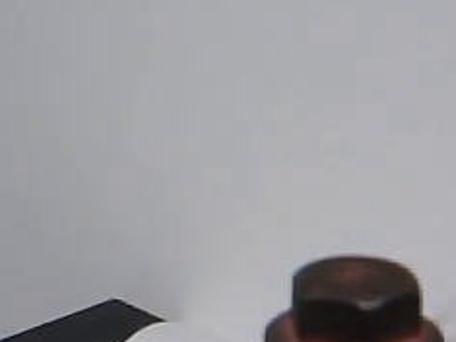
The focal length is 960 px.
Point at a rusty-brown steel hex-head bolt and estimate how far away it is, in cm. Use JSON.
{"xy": [354, 319], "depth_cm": 10.5}
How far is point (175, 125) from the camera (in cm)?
79.5
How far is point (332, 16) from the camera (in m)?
0.706
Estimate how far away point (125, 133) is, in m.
0.819
